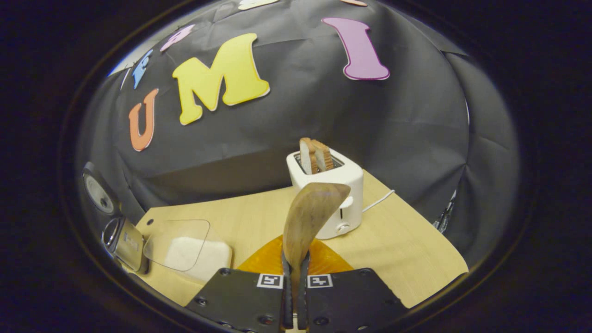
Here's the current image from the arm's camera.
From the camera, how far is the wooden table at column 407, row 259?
I'd estimate 18.8 cm.
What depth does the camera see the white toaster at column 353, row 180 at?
About 23.8 cm from the camera.
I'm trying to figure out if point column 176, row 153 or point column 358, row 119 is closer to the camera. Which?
Point column 358, row 119 is in front.
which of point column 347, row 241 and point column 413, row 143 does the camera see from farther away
Looks like point column 413, row 143.
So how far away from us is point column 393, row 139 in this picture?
Roughly 42.3 cm from the viewpoint.
